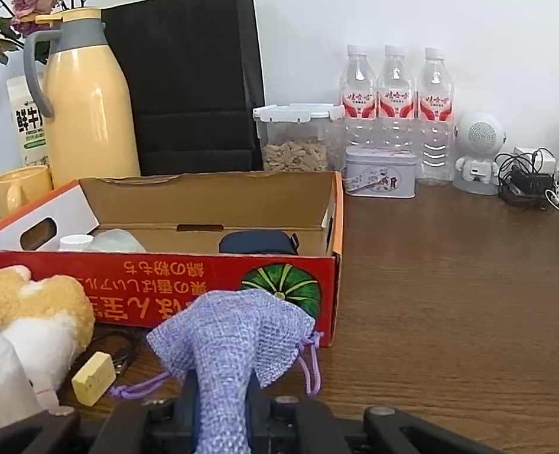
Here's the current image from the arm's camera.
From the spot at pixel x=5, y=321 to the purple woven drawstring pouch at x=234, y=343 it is 22 cm.
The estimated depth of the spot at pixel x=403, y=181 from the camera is 63 cm.
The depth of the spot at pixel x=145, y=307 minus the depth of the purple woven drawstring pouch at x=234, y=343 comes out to 18 cm.
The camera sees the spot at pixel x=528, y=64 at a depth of 64 cm.
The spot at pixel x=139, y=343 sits 30 cm from the camera.
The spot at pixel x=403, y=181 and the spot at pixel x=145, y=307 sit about 44 cm from each other.
